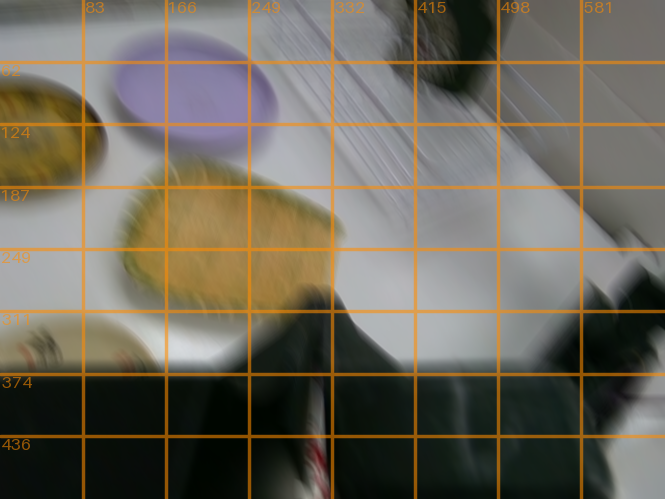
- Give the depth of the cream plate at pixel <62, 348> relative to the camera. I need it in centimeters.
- Close to 33.3 centimeters.
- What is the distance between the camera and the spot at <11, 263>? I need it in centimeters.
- 35.6 centimeters or so.
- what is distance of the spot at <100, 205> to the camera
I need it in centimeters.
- The camera is 41.2 centimeters from the spot at <100, 205>.
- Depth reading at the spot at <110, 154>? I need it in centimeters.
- Somewhere near 44.7 centimeters.
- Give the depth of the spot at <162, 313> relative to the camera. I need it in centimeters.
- The depth is 37.8 centimeters.
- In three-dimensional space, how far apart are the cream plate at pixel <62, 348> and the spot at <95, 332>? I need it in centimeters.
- Roughly 2.6 centimeters.
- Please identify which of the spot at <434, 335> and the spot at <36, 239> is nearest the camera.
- I'd say the spot at <36, 239>.
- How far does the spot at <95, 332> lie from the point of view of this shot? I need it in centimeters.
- 34.4 centimeters or so.
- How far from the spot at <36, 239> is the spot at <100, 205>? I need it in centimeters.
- I get 6.5 centimeters.
